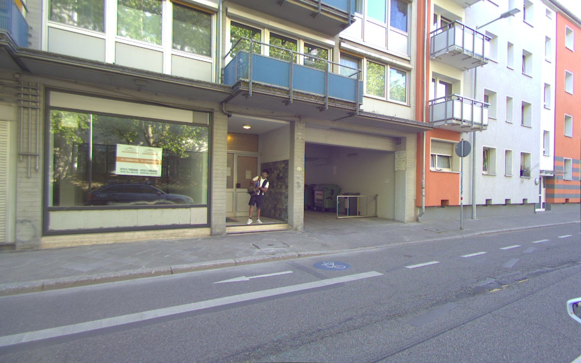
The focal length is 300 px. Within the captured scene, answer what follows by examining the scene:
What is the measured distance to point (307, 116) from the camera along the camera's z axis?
971cm

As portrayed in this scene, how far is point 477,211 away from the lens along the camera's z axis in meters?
14.9

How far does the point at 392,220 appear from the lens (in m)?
11.9

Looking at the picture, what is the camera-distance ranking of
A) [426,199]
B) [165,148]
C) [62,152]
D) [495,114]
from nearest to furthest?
[62,152] < [426,199] < [165,148] < [495,114]

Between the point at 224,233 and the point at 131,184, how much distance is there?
14.3 m

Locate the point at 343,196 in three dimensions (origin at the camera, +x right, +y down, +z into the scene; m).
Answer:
(2.49, 0.59, 14.47)

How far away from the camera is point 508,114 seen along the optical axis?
16.1m

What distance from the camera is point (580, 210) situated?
18608 millimetres

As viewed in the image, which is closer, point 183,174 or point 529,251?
point 529,251

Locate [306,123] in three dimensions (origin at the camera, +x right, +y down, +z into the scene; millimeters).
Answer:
(485, -1981, 10276)

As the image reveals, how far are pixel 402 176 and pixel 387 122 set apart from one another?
2.67 meters

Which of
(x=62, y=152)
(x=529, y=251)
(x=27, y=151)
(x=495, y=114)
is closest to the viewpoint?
(x=27, y=151)

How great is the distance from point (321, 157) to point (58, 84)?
1248cm

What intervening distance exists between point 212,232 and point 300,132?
13.2 feet

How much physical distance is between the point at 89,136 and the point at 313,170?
11393mm

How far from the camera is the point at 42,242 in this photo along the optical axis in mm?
6379

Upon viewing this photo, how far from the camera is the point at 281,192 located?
32.6 feet

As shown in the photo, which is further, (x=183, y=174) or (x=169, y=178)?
(x=169, y=178)

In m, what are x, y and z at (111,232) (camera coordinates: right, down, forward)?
(-4.26, 1.10, 6.99)

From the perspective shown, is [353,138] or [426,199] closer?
[353,138]

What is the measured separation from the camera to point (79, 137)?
11.6m

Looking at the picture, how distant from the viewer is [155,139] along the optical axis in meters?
11.2

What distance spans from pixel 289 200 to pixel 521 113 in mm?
16226
